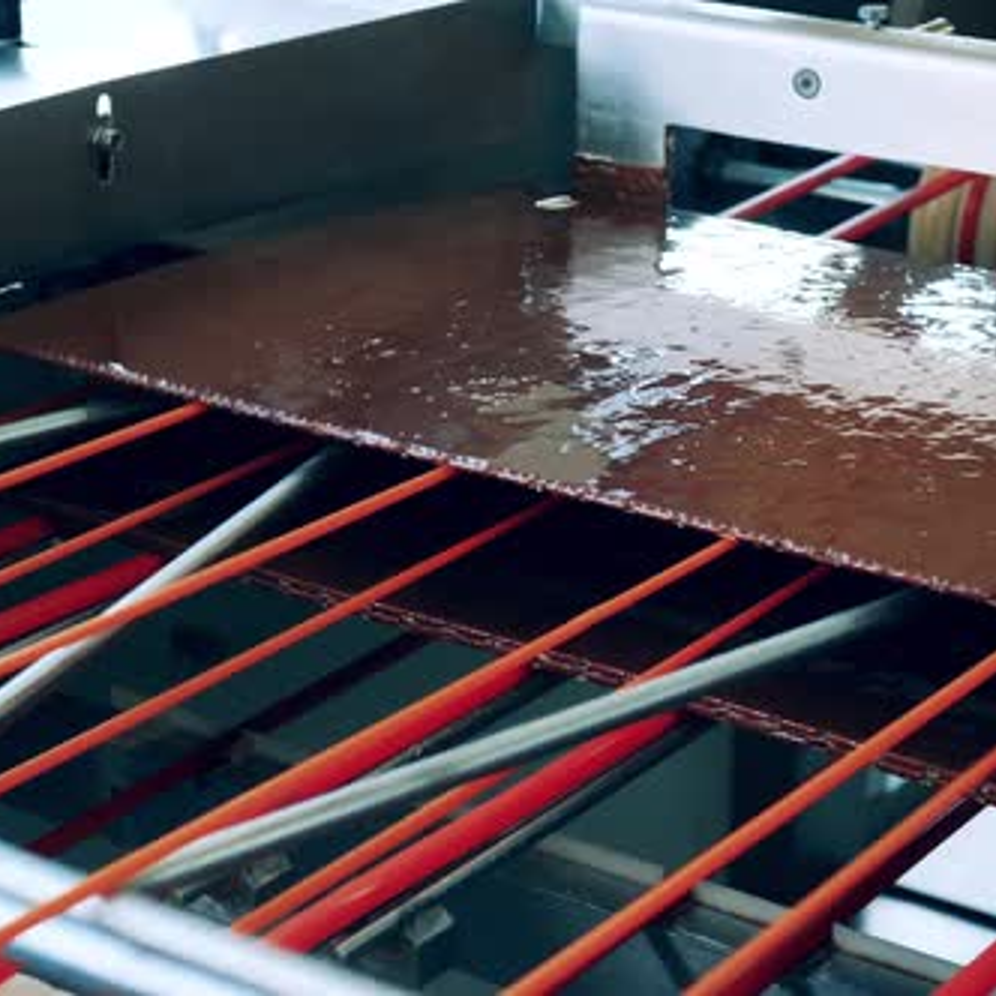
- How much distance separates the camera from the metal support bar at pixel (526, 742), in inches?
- 54.2 in.
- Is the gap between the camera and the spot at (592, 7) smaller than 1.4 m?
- No.
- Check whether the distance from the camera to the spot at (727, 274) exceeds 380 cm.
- No.
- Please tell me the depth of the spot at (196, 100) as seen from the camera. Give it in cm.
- 186.5 cm.
